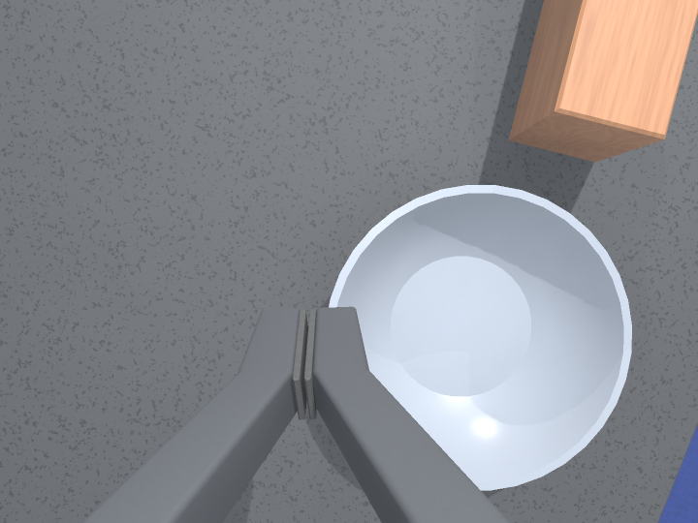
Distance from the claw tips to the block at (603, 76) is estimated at 13 centimeters.
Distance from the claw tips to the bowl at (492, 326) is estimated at 13 centimeters.
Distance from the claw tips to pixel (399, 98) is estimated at 14 centimeters.
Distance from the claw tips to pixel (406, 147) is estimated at 13 centimeters.
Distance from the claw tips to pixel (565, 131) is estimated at 13 centimeters.
